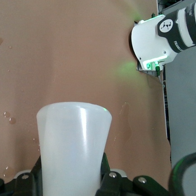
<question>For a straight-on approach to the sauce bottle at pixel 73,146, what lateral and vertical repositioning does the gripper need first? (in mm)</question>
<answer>3 mm right, 30 mm up.</answer>
